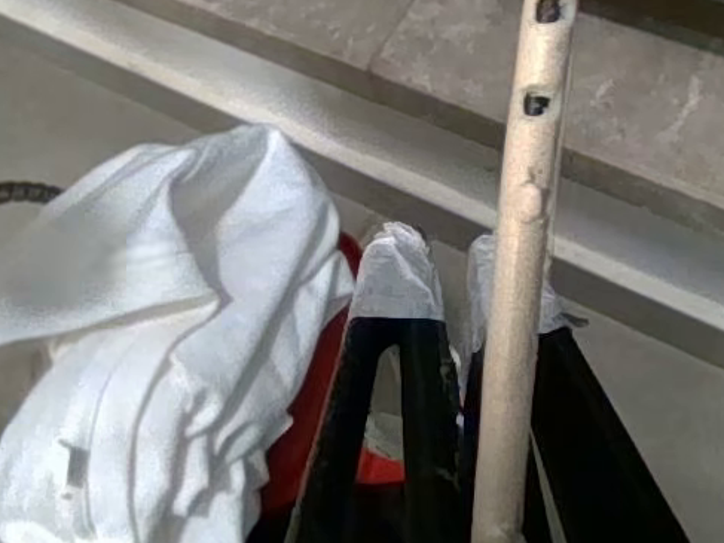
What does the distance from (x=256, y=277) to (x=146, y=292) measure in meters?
0.046

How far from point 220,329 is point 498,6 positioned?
0.335 meters

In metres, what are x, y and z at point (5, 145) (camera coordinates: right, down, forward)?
(-0.402, -0.142, 1.098)

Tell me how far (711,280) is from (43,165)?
0.721 meters

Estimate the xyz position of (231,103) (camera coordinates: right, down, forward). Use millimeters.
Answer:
(-122, -156, 908)

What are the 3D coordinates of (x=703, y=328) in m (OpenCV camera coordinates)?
(0.257, 0.042, 0.724)

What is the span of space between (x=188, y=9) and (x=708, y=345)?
47.1 cm

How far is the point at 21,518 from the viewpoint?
0.395m

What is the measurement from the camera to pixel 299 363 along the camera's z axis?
421 mm

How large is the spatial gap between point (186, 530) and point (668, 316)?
468 mm

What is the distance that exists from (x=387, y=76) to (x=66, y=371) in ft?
1.064

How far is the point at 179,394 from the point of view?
380 millimetres

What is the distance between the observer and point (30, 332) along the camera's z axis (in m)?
0.403

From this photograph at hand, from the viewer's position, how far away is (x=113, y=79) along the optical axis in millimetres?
1030

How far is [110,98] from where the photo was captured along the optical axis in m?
1.074

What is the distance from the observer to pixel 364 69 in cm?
64.5

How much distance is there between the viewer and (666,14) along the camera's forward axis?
552 millimetres

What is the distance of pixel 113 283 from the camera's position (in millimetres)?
401
